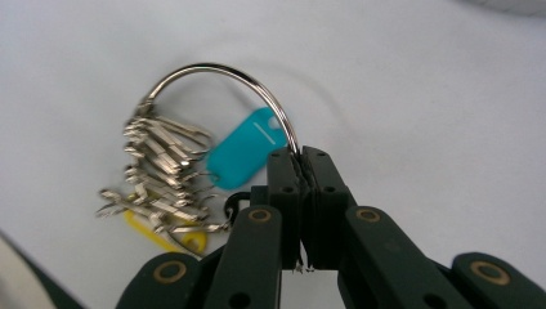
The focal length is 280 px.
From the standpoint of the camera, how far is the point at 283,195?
0.260 ft

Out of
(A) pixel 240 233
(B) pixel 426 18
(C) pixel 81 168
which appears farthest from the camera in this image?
(C) pixel 81 168

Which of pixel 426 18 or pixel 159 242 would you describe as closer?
pixel 426 18

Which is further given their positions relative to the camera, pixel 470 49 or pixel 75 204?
pixel 75 204

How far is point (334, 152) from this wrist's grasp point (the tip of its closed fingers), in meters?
0.034

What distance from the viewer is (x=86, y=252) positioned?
0.159 metres

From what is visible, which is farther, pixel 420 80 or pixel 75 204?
pixel 75 204

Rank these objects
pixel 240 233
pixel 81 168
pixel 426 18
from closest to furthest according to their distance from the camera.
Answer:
1. pixel 240 233
2. pixel 426 18
3. pixel 81 168

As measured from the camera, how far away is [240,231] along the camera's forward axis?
0.216 feet

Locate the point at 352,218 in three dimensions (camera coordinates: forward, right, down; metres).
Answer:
(0.071, 0.020, 0.016)

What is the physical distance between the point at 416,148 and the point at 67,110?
177mm

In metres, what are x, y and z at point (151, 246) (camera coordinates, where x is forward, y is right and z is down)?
(0.155, -0.067, 0.051)

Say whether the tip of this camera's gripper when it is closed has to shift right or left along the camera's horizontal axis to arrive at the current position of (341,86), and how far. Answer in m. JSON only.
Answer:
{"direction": "right", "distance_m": 0.024}

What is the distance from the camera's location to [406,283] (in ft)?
0.161

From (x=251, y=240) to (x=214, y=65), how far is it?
0.095 meters

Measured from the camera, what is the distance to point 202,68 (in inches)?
5.21

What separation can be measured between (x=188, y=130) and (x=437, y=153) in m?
0.121

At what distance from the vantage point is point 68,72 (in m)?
0.141

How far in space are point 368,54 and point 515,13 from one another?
6.2 centimetres

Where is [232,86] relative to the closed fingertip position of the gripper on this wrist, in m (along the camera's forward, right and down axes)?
(0.023, -0.028, -0.039)

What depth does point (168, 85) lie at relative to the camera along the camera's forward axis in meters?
0.138

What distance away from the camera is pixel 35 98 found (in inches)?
5.71

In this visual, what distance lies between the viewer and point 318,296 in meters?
0.152

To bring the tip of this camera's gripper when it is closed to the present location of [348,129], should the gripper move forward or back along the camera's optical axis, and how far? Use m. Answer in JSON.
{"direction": "forward", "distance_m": 0.022}

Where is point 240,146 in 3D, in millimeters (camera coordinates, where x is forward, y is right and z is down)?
(131, -15, -4)

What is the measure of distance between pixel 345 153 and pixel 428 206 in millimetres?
49

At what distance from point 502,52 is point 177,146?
155 mm
